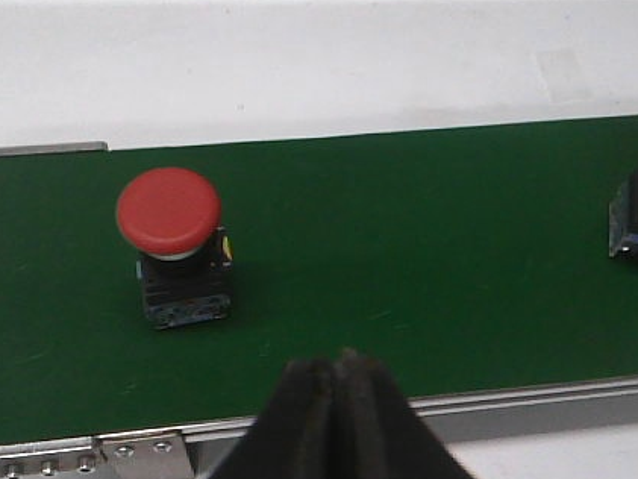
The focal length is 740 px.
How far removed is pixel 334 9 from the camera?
0.541 m

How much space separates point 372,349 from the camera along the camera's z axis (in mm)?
330

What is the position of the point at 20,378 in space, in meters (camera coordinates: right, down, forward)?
(-0.125, 0.058, 0.315)

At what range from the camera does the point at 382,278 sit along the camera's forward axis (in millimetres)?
349

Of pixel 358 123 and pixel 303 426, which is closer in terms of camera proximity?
pixel 303 426

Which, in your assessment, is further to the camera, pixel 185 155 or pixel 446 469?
pixel 185 155

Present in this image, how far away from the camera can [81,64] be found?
500 mm

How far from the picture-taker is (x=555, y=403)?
1.292 feet

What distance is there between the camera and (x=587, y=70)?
522mm

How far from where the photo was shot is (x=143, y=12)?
52.8 cm

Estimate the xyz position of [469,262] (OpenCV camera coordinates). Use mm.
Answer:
(72, 11, 355)

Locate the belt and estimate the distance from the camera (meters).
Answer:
(452, 288), 0.348 meters

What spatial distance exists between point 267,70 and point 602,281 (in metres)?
0.266

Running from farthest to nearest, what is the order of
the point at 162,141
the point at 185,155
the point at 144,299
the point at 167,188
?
the point at 162,141 > the point at 185,155 > the point at 144,299 > the point at 167,188

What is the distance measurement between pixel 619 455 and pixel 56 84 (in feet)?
1.320

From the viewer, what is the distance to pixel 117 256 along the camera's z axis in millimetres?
347

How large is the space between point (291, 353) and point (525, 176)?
156 mm

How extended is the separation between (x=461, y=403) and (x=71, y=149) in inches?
8.89
